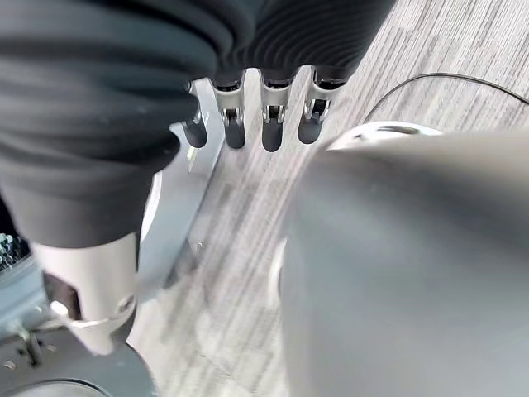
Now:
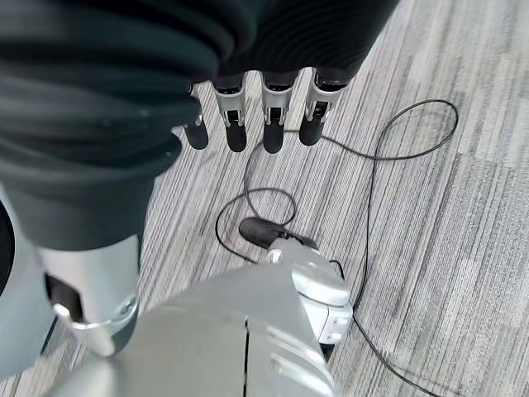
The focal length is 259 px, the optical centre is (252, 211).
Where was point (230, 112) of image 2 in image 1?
on the gripper
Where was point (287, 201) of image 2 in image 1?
hidden
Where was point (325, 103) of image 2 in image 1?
on the gripper
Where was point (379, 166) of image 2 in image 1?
out of view
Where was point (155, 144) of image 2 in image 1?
on the gripper
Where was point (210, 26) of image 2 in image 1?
on the gripper
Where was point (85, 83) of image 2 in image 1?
on the gripper
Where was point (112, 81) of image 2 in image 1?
on the gripper
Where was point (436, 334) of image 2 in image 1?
out of view
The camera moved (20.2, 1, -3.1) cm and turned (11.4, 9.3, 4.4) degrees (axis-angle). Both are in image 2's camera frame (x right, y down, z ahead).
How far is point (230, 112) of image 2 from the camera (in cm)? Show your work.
In image 1: it moves with the camera, so can't triangulate
Estimated depth ≈ 15.6 cm
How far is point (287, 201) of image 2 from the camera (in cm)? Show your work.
In image 1: hidden, so can't triangulate
Estimated depth ≈ 59.0 cm
